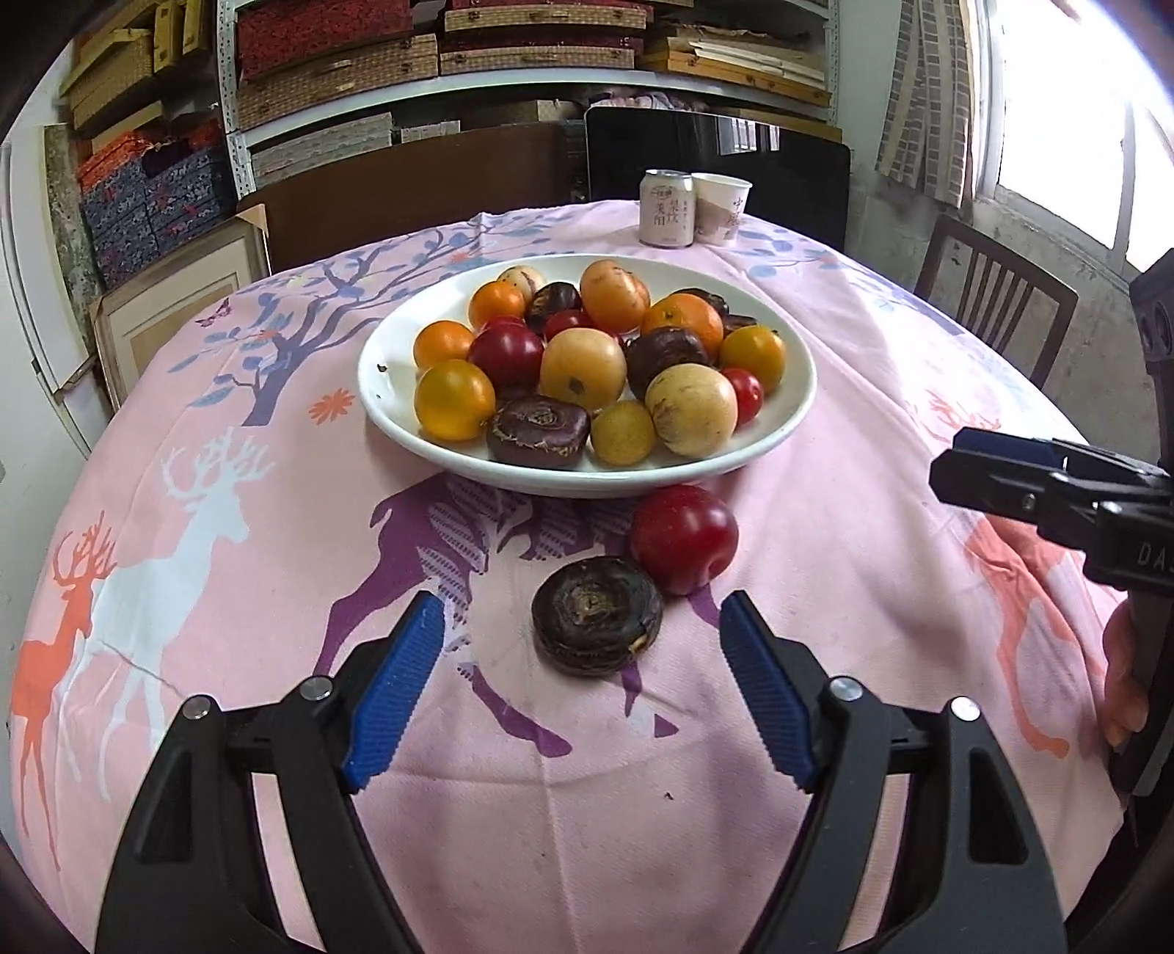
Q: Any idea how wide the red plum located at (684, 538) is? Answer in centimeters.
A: Around 3.6 cm
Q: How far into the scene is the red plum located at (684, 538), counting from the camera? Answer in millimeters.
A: Around 146 mm
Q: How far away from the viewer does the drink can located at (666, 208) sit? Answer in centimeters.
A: Around 43.0 cm
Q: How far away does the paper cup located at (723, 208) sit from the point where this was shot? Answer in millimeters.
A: Around 434 mm
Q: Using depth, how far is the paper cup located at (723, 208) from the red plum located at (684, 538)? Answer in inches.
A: Around 18.2 in
